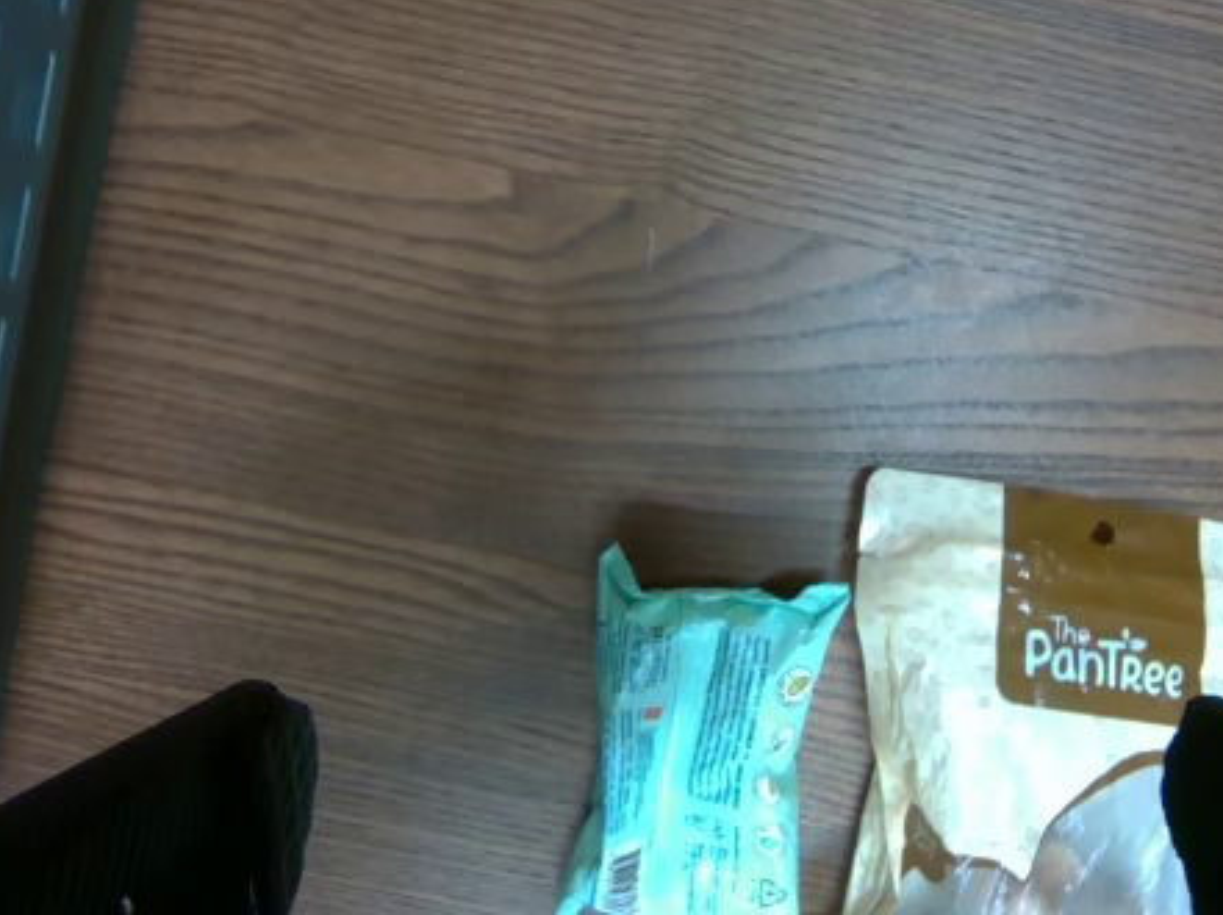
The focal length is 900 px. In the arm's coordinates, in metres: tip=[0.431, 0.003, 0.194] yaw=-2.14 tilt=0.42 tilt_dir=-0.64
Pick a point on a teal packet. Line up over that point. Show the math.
Teal packet: at (694, 733)
Spot straight below the gripper: (708, 498)
Offset right in the picture ≈ -0.004 m
Offset up in the picture ≈ -0.069 m
Picture right, in the arm's axes = (cos(yaw), sin(yaw)) = (cos(-2.14), sin(-2.14)) = (-0.539, -0.842)
Picture up, in the arm's axes = (-sin(yaw), cos(yaw)) = (0.842, -0.539)
Move = offset right × picture right + offset up × picture up = -0.004 × (-0.539, -0.842) + (-0.069) × (0.842, -0.539) = (-0.056, 0.041) m
Target = tip + move = (0.431, 0.003) + (-0.056, 0.041) = (0.375, 0.044) m
Distance to move = √((-0.056)² + 0.041²) = 0.069 m
Lined up before moving (within 0.02 m)? 0.069 ≥ 0.02, so no
